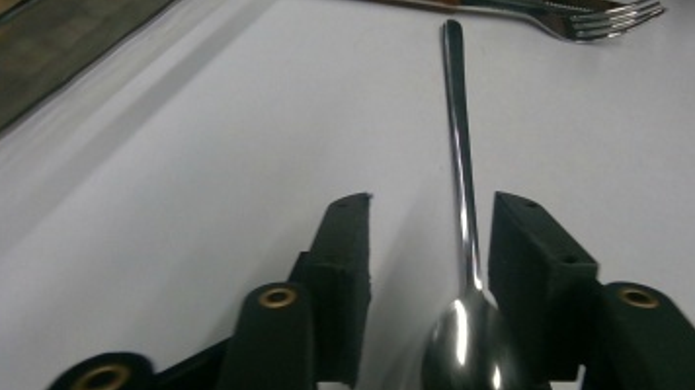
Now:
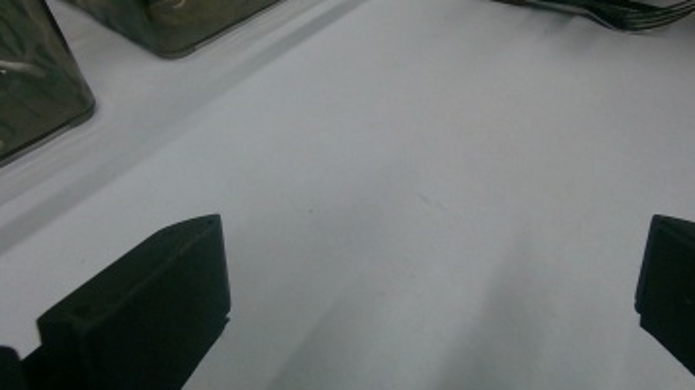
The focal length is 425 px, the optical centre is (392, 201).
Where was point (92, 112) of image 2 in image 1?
out of view
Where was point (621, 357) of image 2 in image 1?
out of view
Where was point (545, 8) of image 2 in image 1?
[480, 14]
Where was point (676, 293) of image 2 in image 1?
on the gripper
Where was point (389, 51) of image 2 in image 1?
[281, 113]
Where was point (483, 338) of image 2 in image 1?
out of view
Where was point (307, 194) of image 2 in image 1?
out of view
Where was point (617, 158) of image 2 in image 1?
hidden
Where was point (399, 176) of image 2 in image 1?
hidden
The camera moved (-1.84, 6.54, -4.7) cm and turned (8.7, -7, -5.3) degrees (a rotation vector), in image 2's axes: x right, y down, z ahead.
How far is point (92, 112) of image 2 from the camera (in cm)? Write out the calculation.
Same point in image 1: out of view, so can't triangulate
Depth ≈ 16.7 cm
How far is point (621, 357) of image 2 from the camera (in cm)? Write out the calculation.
Same point in image 1: out of view, so can't triangulate
Depth ≈ 13.4 cm
